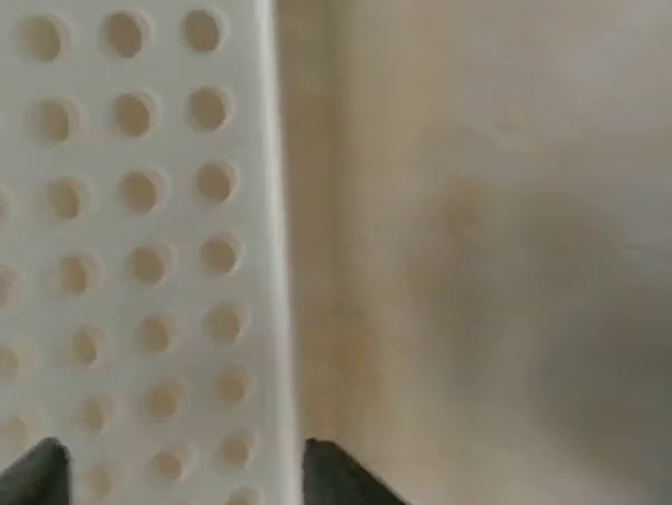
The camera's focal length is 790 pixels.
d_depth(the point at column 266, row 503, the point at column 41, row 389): 3 cm
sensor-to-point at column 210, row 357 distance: 15 cm
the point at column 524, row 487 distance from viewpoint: 16 cm
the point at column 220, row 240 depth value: 15 cm
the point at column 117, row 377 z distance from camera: 14 cm
